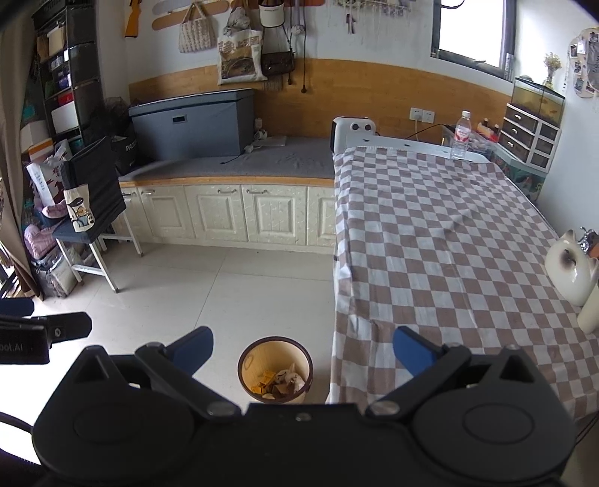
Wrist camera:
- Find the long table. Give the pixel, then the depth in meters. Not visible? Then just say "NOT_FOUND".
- (431, 232), 0.58 m
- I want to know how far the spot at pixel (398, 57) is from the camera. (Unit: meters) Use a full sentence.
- The distance from the camera to the spot at pixel (398, 57) is 1.31 m.
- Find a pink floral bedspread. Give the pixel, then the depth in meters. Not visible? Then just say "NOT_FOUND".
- NOT_FOUND
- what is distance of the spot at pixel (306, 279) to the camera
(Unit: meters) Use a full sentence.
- The z-distance from the camera to the spot at pixel (306, 279) is 1.50 m.
